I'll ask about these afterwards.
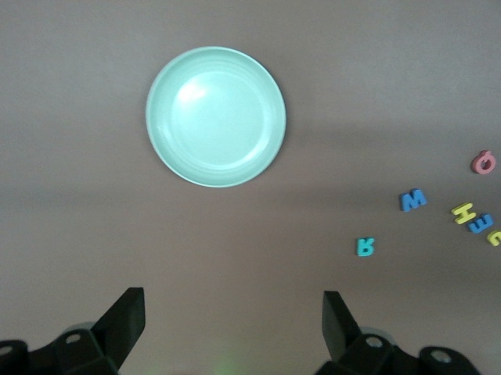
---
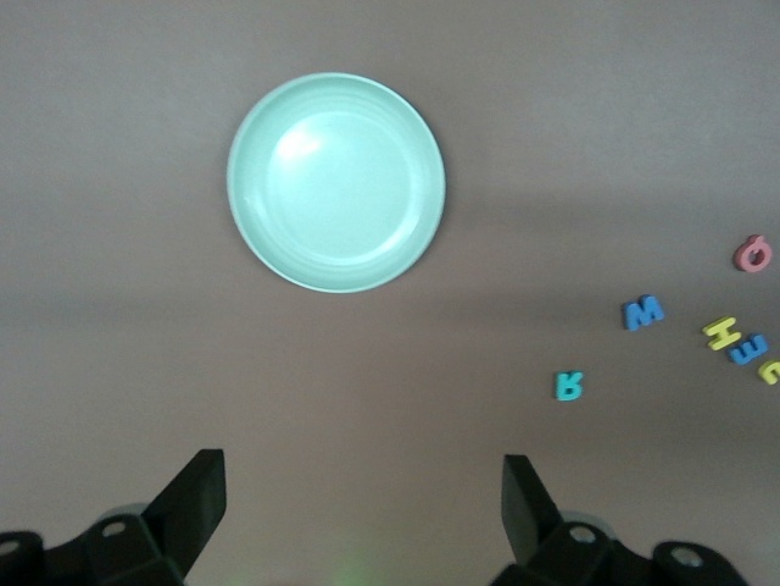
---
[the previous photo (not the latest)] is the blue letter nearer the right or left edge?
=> right
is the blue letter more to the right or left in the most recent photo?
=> right
